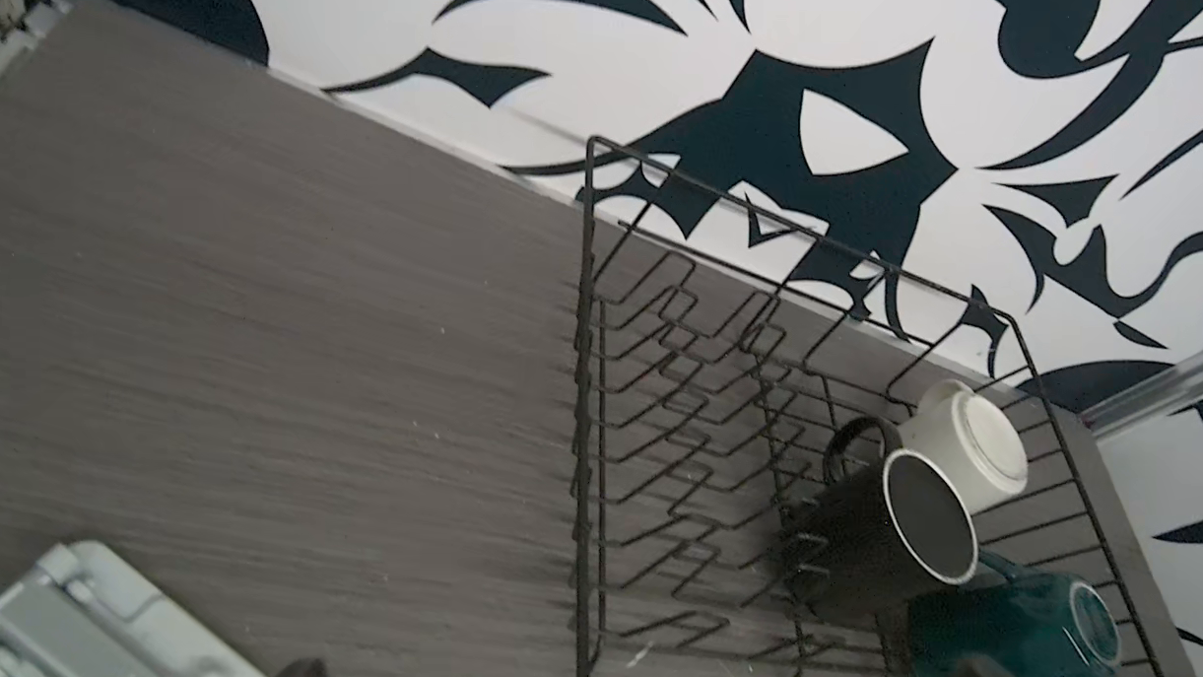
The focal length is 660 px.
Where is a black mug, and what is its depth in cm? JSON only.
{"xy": [881, 544], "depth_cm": 39.3}
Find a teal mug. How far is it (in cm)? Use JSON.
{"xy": [1038, 623], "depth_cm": 41.3}
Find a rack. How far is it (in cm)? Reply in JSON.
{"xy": [730, 356], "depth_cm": 58.2}
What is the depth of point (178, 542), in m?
0.316
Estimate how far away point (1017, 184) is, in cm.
62.0
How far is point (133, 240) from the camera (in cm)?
37.7
